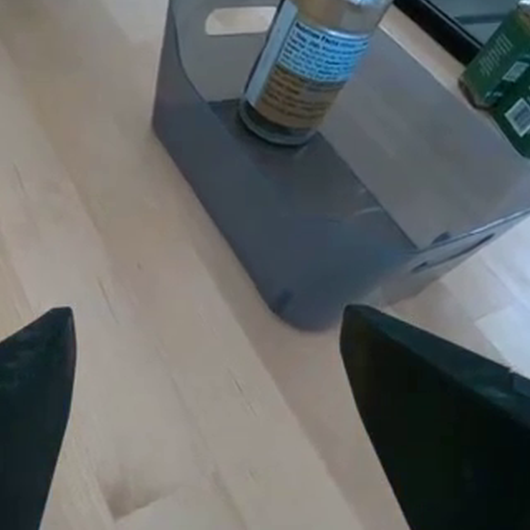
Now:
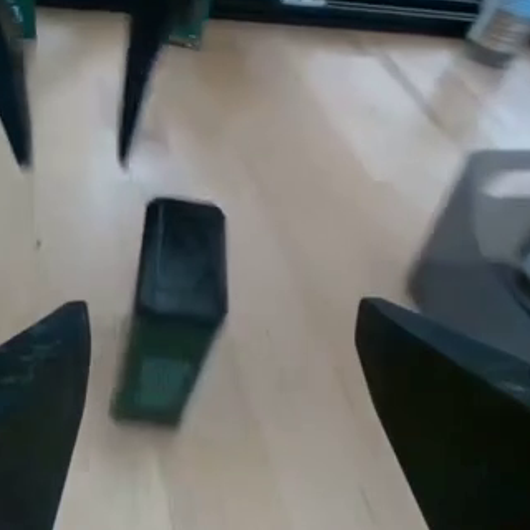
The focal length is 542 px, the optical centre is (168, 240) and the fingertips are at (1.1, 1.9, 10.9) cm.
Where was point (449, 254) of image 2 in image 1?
[175, 94]
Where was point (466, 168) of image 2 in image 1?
[173, 6]
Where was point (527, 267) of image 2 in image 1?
[248, 97]
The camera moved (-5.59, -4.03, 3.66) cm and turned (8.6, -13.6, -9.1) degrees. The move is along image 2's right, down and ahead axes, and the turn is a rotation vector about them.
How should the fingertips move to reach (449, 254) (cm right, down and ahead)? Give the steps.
Same point in image 1: (175, 94)
Lens distortion: small
With the camera's turn undone = (175, 94) rotated by (-8.6, 13.6, 9.1) degrees = (321, 188)
Shift in x = 321 - 449 = -128 px
Pixels from centre = 321 - 168 = 153 px
Depth = (focal length · move right - pixels from centre · move ahead) / shift = (542 · (-5.59) - 153 · 3.66) / (-128) = (-3029.78 - 559.98) / (-128) = -3589.76 / (-128) = 28.0 cm
Right of the camera ≈ 14.7 cm
Down from the camera ≈ 0.7 cm
From the fingertips = (right, down, depth) - fingertips = (14.7, 0.7, 28.0) - (1.1, 1.9, 10.9) = (13.6, -1.2, 17.1) cm
Would closing now pinch that exact spot? no
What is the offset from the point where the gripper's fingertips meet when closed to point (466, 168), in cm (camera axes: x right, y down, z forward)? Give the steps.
Same point in image 1: (173, 6)
Lens distortion: small
With the camera's turn undone = (173, 6) rotated by (-8.6, 13.6, 9.1) degrees = (331, 104)
Shift in x = 331 - 466 = -135 px
Pixels from centre = 331 - 168 = 163 px
Depth = (focal length · move right - pixels from centre · move ahead) / shift = (542 · (-5.59) - 163 · 3.66) / (-135) = (-3029.78 - 596.58) / (-135) = -3626.36 / (-135) = 26.9 cm
Right of the camera = (x - centre x) · depth / focal length = (466 - 168) · 26.9 / 542 = 14.8 cm
Down from the camera = (y - centre y) · depth / focal length = (168 - 240) · 26.9 / 542 = -3.6 cm
From the fingertips = (right, down, depth) - fingertips = (14.8, -3.6, 26.9) - (1.1, 1.9, 10.9) = (13.7, -5.5, 16.0) cm
Would closing now pinch that exact spot? no
